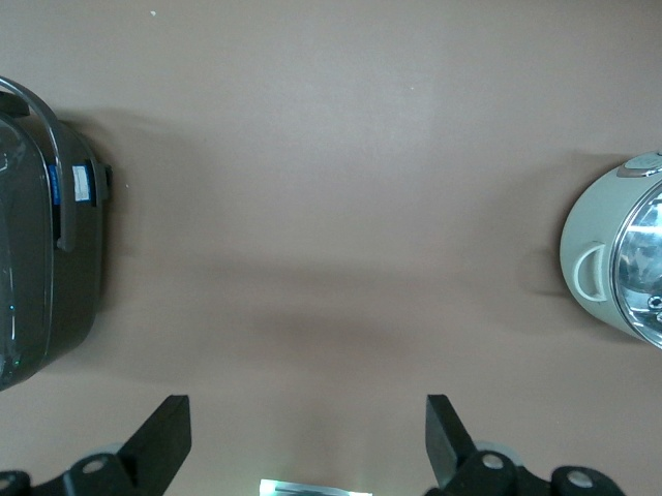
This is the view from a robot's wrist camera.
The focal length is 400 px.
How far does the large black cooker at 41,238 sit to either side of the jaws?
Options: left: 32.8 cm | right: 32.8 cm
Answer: left: 32.8 cm
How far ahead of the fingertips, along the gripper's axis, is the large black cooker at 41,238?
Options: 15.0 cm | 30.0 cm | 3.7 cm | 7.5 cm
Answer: 30.0 cm
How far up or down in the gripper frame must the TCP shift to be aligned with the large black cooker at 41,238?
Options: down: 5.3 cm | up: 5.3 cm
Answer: up: 5.3 cm
